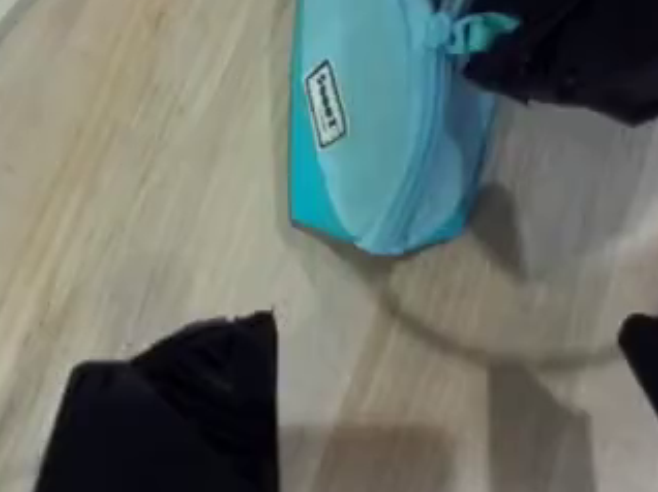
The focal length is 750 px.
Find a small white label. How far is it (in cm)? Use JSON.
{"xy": [321, 85], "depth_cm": 30.7}
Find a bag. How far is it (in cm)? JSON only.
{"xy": [392, 114], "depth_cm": 27.2}
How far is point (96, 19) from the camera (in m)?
0.36
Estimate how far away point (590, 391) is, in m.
0.32
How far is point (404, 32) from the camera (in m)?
0.26
